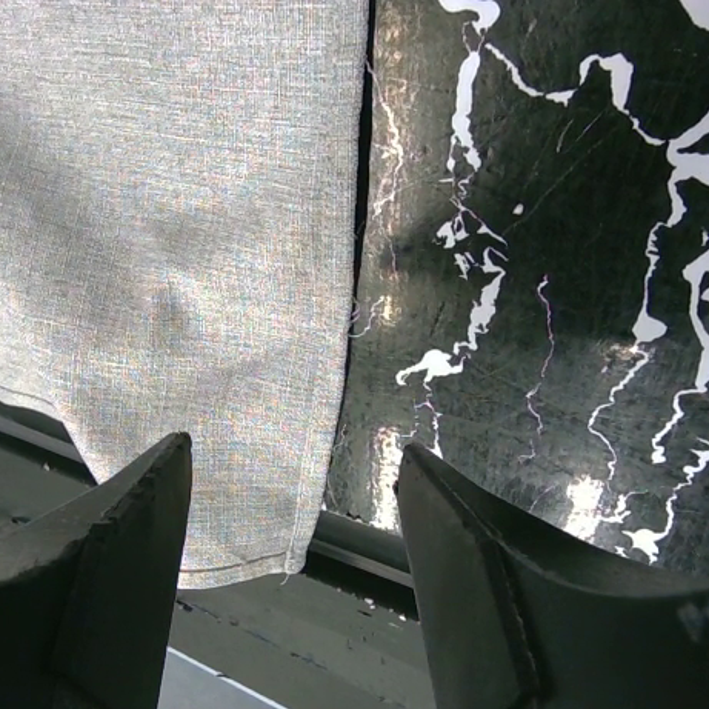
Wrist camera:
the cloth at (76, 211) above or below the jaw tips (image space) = above
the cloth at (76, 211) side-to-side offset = left: 7.4 centimetres
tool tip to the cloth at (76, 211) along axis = 9.8 centimetres
